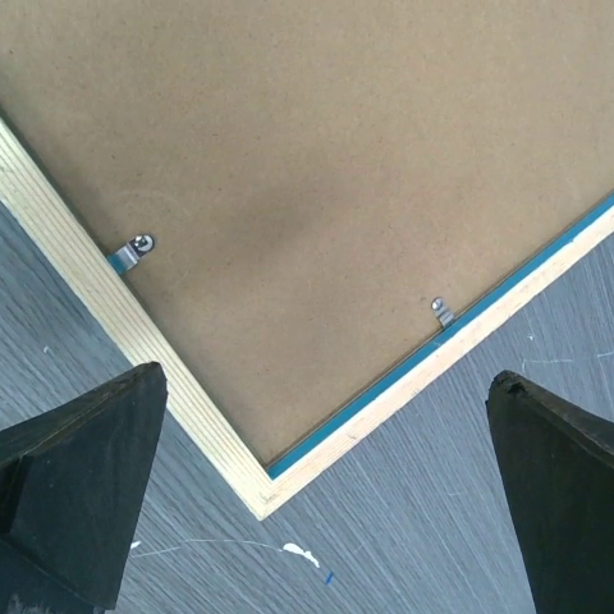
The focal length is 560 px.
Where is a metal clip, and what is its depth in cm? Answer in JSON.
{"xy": [128, 255], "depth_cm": 20.8}
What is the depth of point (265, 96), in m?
0.22
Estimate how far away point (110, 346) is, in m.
0.22
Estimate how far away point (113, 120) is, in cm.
19.4
